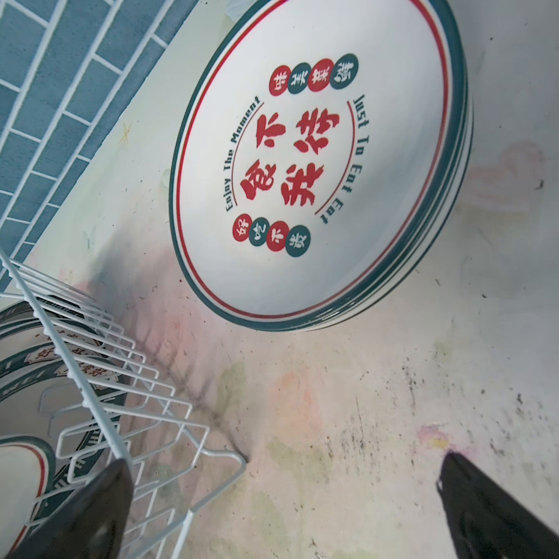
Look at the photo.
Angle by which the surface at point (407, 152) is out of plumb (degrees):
67
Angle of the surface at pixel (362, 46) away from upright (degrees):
70
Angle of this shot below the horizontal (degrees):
52
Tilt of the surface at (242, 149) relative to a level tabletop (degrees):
4
